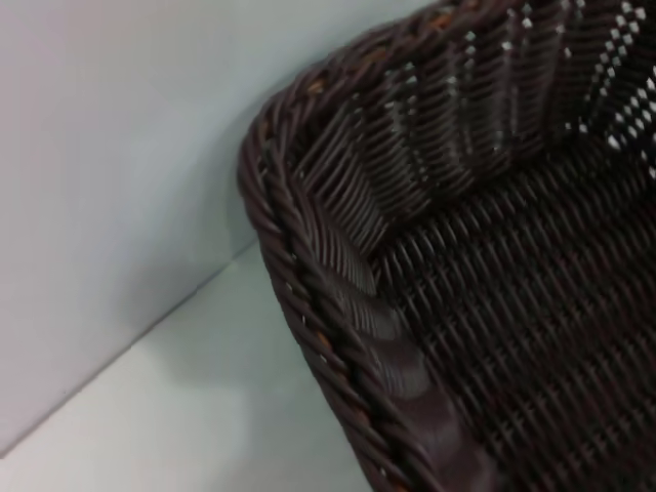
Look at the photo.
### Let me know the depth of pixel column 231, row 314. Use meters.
0.364 m.

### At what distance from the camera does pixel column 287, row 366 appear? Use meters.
0.358 m.

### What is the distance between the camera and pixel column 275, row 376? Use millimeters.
357 mm.

